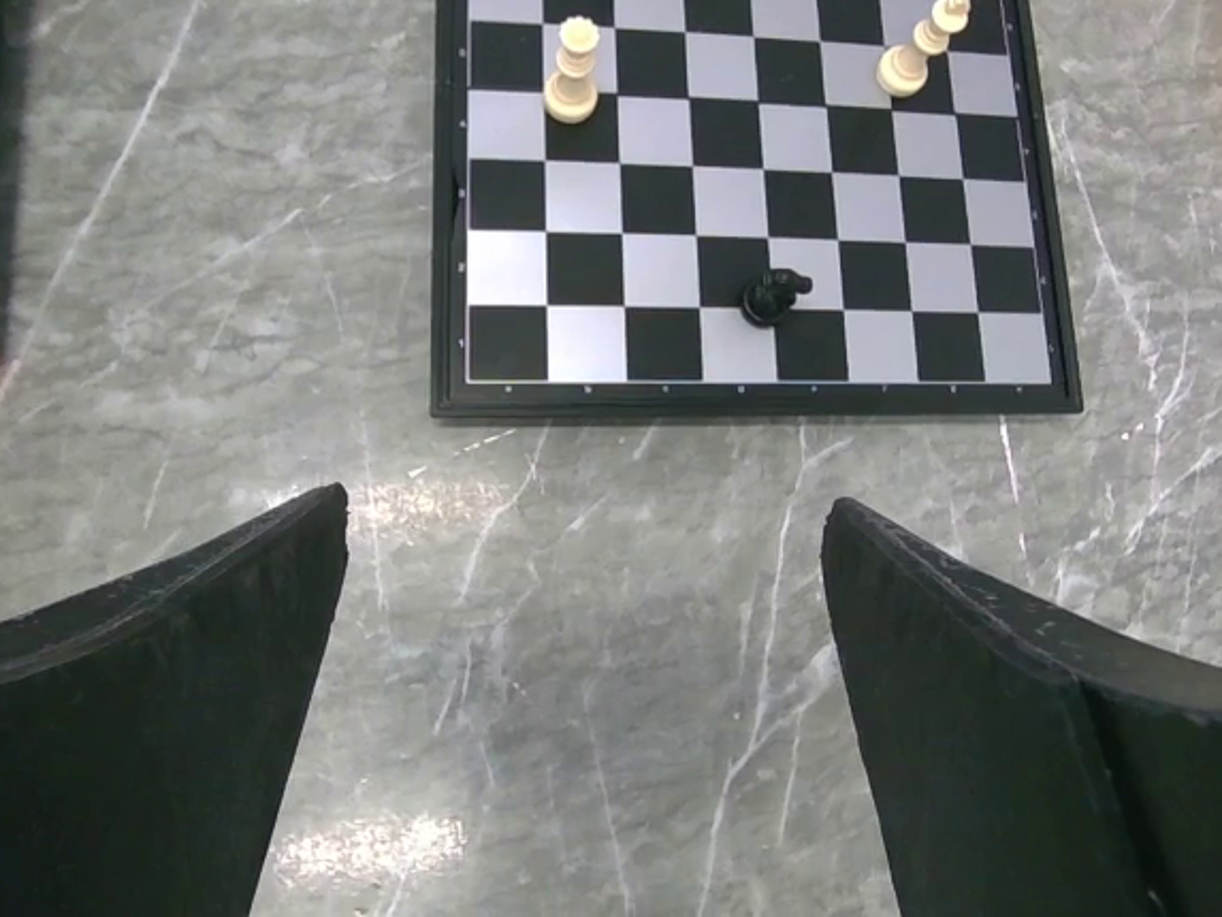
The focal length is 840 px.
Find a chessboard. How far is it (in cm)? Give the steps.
Position in the image: (758, 150)
Opposite edges: (436, 155), (1048, 155)
Size in the image = 1048 - 436 = 612 px
True size ≈ 31.4 cm
Depth = focal length × true size / size in the image = 840 × 31.4 / 612 = 43.1 cm
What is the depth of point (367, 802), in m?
0.35
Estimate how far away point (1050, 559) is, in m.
0.42
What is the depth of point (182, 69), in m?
0.40
